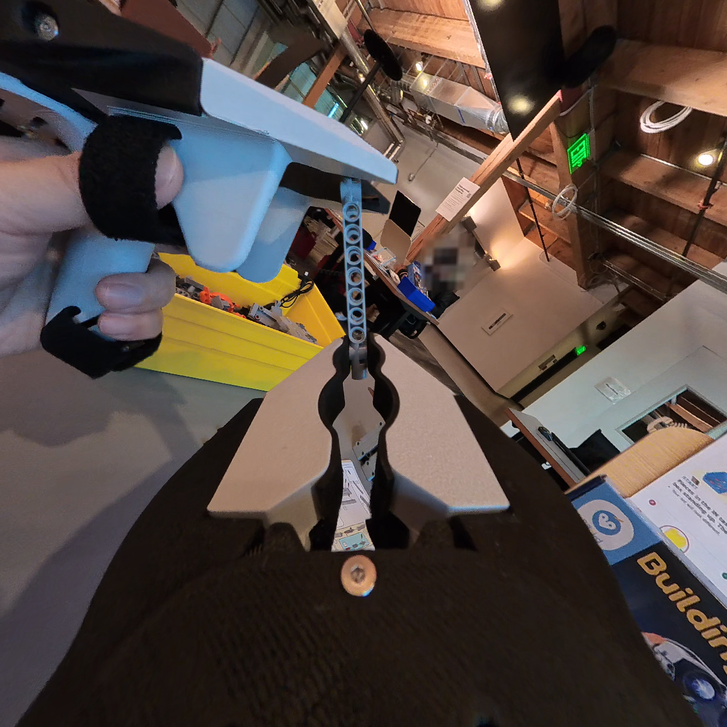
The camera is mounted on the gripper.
What depth would a depth sensor at the camera report for point (349,546)? Reply in plain English.

I'd estimate 30.6 centimeters.

In terms of depth, which comes first from the camera: point (625,26) or the blue kit box at (668,590)? Reply in plain English.

The blue kit box at (668,590) is closest.

Estimate depth: the grey table at (98,452). Reply in plain English.

I'd say 22.6 centimeters.

Depth to point (541,24), please. Reply in plain English.

235.0 centimeters, roughly.

